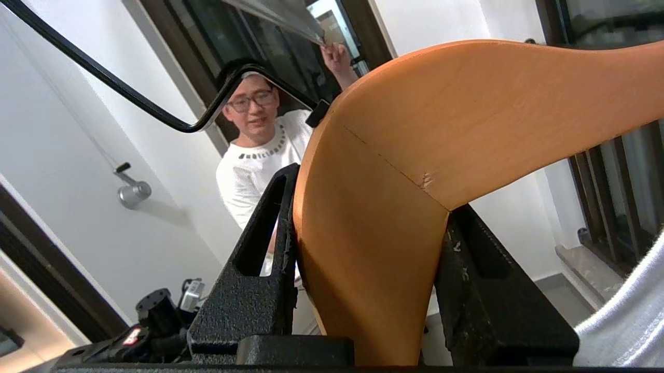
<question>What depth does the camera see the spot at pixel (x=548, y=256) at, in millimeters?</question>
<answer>~1480 mm</answer>
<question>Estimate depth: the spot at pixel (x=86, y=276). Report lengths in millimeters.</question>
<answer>~1070 mm</answer>
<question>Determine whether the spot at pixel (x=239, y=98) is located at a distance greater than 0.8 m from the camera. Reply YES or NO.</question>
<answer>YES</answer>
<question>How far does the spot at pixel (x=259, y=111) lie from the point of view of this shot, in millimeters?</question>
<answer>~1141 mm</answer>
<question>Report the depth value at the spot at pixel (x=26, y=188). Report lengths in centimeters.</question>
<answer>~100.0 cm</answer>
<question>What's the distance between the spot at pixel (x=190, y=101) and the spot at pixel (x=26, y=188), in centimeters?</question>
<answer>~62.2 cm</answer>
